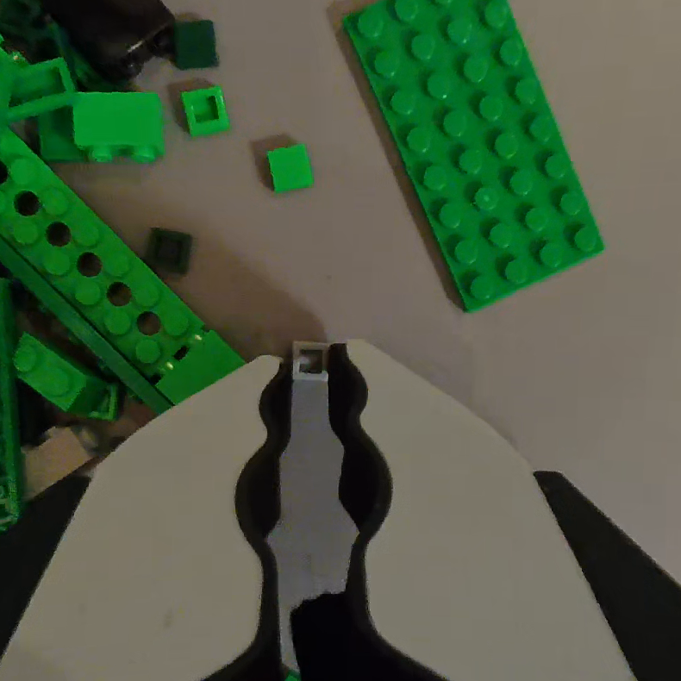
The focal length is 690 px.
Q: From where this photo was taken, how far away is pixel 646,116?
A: approx. 0.156 meters
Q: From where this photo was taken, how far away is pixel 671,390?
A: approx. 0.156 meters
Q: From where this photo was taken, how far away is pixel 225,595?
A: approx. 0.075 meters
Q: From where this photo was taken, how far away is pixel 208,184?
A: approx. 0.146 meters
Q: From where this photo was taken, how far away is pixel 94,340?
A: approx. 0.135 meters
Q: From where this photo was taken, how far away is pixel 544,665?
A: approx. 0.067 meters
